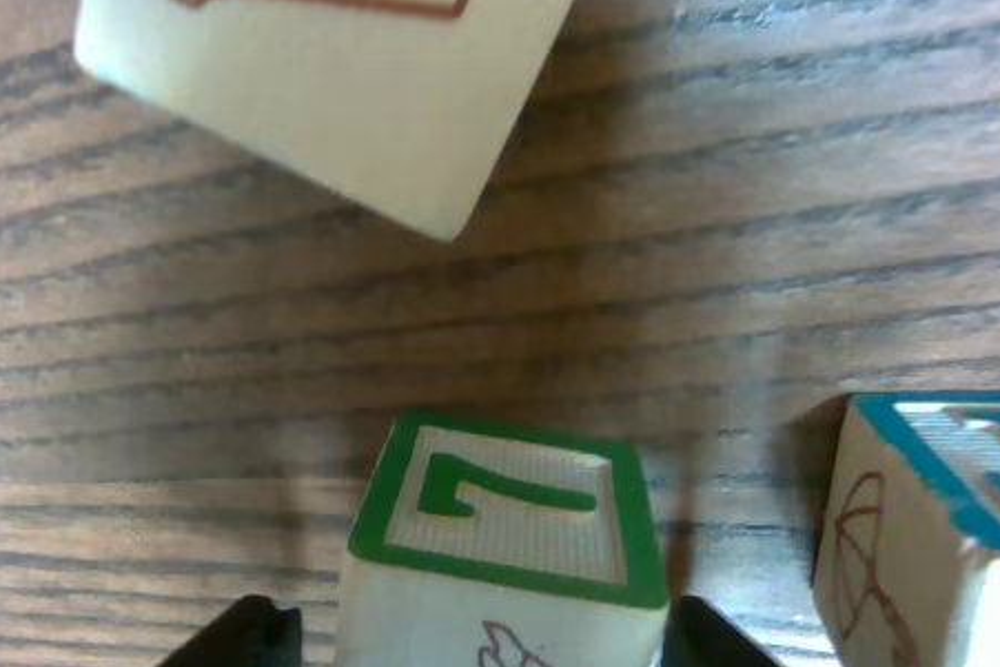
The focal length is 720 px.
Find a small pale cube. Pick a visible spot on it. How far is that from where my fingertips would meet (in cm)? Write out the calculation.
Where the fingertips would meet: pixel (447, 637), depth ≈ 9.5 cm
Small pale cube: pixel (504, 594), depth ≈ 6.6 cm
Forward = object depth − fingertip depth = 6.6 − 9.5 = -2.9 cm
Right of the fingertips ≈ 0.6 cm
Down from the fingertips ≈ -1.4 cm
Total distance = √(forward² + right² + down²) = √((-2.9)² + 0.6² + (-1.4)²) = 3.3 cm
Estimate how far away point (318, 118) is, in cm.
4.8
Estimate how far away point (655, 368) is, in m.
0.085
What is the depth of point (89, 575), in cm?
11.1
